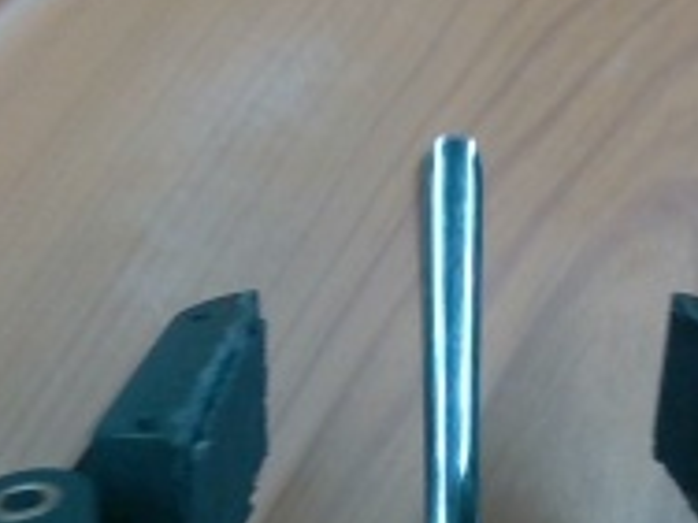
How much is the distance from the spoon at x=454, y=417 to the spot at pixel x=558, y=510? In m, please. No need to be exact. Reply in plain English.
The straight-line distance between the spoon at x=454, y=417 and the spot at pixel x=558, y=510 is 0.02 meters.
Not the pixel distance, the real one: how far is the spot at pixel x=621, y=150 from the spot at pixel x=168, y=139? In m, please. No need to be exact. Reply in plain English.
Measured point to point, the spot at pixel x=621, y=150 and the spot at pixel x=168, y=139 are 0.09 meters apart.
How much further from the camera does the spot at pixel x=525, y=124 appear to be than the spot at pixel x=558, y=510? In m, please. No need to be exact. Reply in plain English.
How much farther the spot at pixel x=525, y=124 is than the spot at pixel x=558, y=510 from the camera: 0.04 meters.
The spot at pixel x=618, y=187 nearer to the lens than the spoon at x=454, y=417?
Nope
What's the depth to the spot at pixel x=621, y=150? In m, please. No need to be exact. Reply in plain English.
The spot at pixel x=621, y=150 appears at a camera distance of 0.16 meters.
I want to know how far the spot at pixel x=168, y=139 is from the camera. In m, please. No need to be exact. Reply in plain English.
Relative to the camera, the spot at pixel x=168, y=139 sits at a depth of 0.15 meters.
